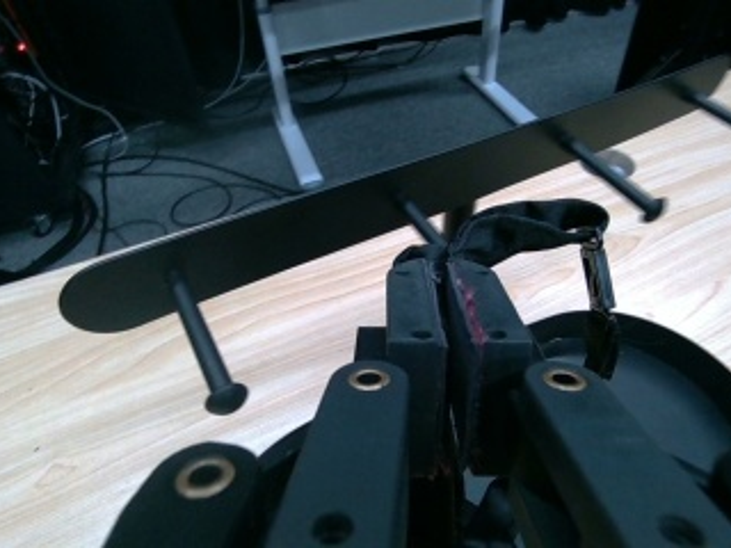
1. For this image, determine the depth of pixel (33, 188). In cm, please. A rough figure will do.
130
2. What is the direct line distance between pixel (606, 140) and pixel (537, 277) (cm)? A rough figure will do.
19
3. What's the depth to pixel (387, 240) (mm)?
399
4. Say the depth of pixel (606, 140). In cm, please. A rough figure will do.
18
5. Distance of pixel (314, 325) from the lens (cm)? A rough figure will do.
35
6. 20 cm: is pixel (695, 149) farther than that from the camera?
yes
